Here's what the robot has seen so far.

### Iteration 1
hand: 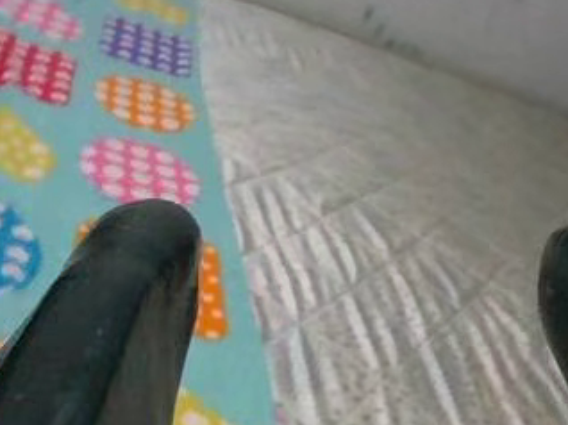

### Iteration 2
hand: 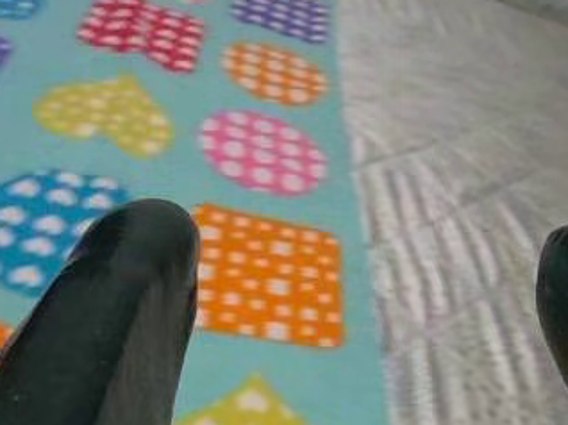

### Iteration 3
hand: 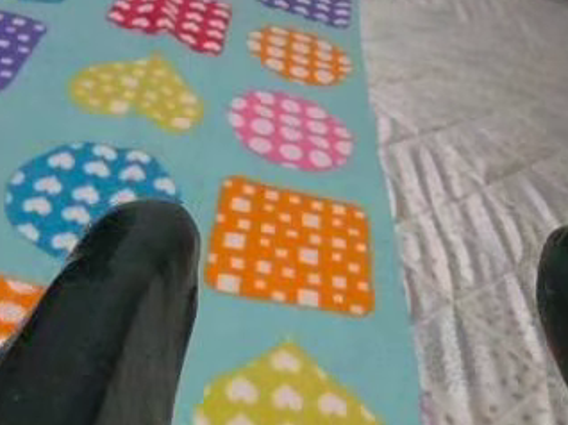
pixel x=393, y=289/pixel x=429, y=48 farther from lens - pixel x=429, y=48
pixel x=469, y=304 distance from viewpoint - 0.605 m
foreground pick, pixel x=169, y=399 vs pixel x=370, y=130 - pixel x=169, y=399
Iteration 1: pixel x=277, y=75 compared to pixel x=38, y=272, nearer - pixel x=38, y=272
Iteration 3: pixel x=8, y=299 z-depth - 0.475 m
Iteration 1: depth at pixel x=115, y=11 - 1.098 m
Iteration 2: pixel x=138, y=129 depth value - 0.681 m
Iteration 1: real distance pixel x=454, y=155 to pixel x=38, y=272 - 0.773 m
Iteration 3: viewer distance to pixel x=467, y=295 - 0.612 m
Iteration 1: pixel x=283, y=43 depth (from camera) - 1.304 m
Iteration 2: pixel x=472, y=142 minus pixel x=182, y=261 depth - 0.779 m
